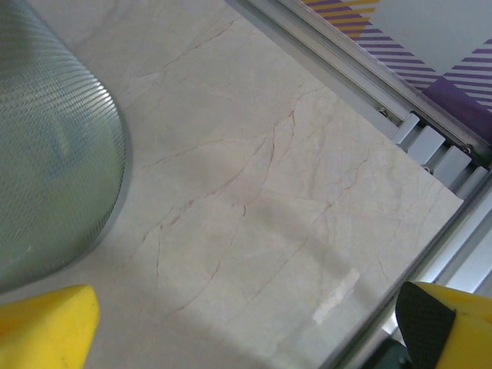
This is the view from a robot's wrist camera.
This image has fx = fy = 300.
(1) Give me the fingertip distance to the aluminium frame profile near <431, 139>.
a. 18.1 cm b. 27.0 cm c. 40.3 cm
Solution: b
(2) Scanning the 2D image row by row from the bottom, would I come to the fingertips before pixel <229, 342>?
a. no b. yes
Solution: a
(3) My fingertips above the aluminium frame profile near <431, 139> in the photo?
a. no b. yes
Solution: a
